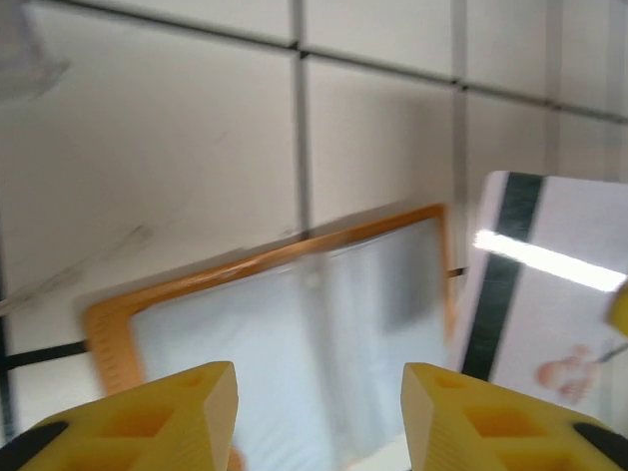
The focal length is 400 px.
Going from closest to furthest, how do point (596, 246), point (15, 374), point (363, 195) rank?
1. point (15, 374)
2. point (596, 246)
3. point (363, 195)

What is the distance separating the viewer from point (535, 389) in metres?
0.146

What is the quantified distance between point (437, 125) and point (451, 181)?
30mm

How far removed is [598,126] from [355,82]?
0.790 ft

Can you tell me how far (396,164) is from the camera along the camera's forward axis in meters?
0.184

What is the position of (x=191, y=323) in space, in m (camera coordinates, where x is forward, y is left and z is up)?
(0.128, 0.040, -0.029)

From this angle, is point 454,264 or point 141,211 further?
point 454,264

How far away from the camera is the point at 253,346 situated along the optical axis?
0.452 ft

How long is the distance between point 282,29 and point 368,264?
0.098 m

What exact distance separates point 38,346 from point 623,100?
421 mm

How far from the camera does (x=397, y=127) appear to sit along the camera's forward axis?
0.183 m

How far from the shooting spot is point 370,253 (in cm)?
16.7

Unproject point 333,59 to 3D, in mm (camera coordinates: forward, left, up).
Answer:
(161, -8, 72)

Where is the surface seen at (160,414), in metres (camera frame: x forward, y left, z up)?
(0.072, 0.028, -0.033)

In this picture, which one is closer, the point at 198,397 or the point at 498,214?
the point at 198,397

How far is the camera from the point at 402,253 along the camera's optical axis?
0.178 meters

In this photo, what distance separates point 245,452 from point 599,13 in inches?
14.55

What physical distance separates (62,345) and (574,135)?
32.5 cm

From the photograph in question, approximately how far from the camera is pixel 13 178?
10.5 centimetres

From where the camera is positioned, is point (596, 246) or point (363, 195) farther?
point (363, 195)

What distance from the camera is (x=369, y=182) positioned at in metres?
0.175

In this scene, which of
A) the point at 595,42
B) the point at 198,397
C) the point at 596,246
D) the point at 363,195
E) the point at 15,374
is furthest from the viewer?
the point at 595,42

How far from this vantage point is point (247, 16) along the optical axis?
0.140 meters
